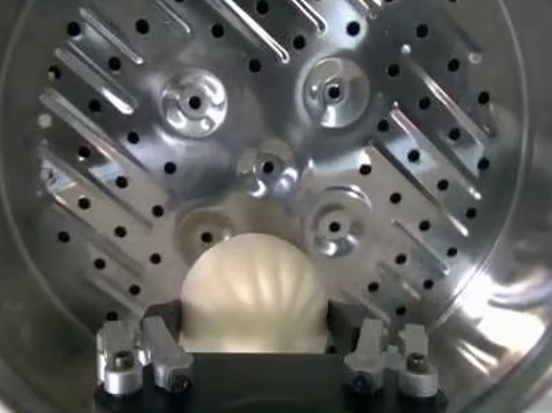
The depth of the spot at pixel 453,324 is 25.8 centimeters.
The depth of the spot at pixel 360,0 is 22.5 centimeters.
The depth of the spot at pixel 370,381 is 15.1 centimeters.
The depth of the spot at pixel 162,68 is 22.0 centimeters.
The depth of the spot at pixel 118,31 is 21.3 centimeters.
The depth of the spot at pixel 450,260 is 26.6 centimeters.
